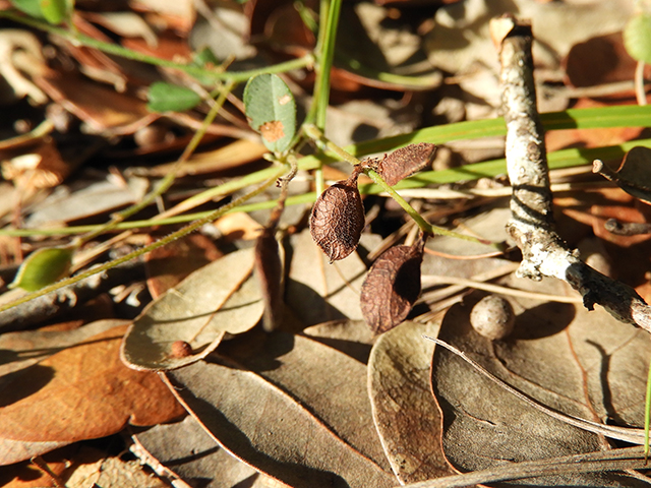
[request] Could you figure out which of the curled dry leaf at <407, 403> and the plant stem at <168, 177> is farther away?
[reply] Farther: the plant stem
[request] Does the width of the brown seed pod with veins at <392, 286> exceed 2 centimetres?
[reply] no
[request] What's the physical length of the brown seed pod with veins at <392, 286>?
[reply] Around 1.8 centimetres, longest side.
